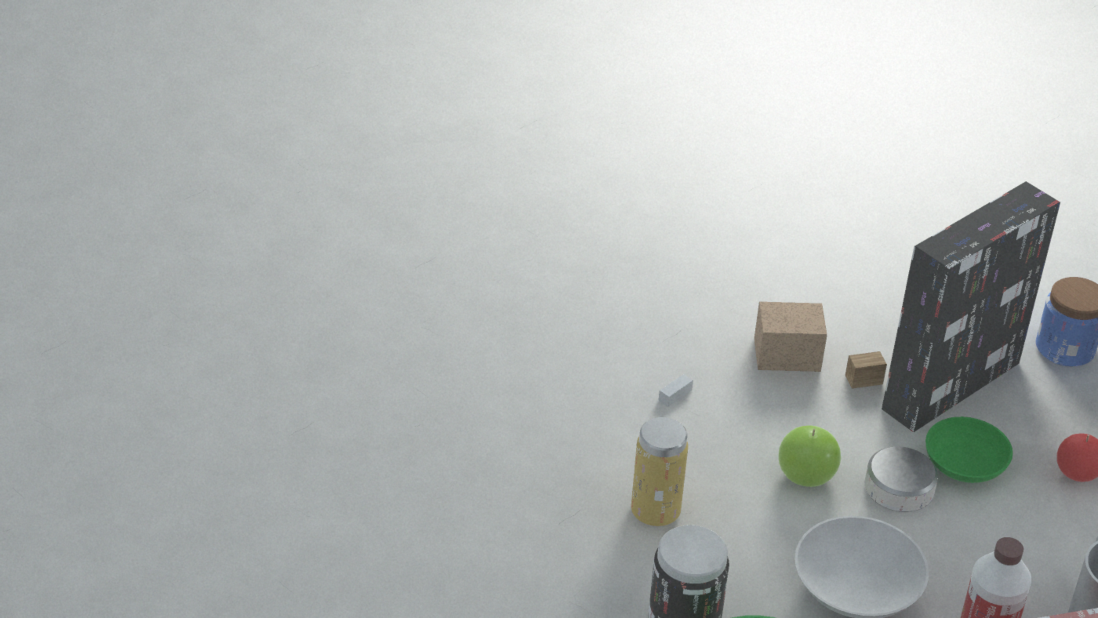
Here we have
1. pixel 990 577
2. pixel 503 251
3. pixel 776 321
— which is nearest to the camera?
pixel 990 577

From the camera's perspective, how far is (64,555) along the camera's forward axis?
2.313m

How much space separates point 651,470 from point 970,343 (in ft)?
1.531

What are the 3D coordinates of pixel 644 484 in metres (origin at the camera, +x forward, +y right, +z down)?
(2.338, 0.111, 0.205)

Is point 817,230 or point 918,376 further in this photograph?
point 817,230

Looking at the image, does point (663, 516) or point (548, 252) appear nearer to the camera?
point (663, 516)

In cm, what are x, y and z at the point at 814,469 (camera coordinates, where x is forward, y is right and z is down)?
(239.7, 31.8, 19.2)

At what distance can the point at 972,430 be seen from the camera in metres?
2.503

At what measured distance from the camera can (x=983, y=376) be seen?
2571mm

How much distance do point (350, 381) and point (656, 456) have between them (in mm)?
458

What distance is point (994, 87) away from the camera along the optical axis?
311.8cm

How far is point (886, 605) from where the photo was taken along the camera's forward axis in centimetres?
229.5

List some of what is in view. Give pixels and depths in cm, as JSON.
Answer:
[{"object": "block", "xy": [866, 369], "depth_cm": 256.1}, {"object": "can", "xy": [901, 479], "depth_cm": 240.8}]

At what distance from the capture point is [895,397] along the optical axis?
8.265 ft

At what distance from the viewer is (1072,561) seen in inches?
93.09

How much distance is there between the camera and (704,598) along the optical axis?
2187 millimetres

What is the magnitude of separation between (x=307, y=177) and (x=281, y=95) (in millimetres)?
212

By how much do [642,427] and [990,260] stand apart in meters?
0.475
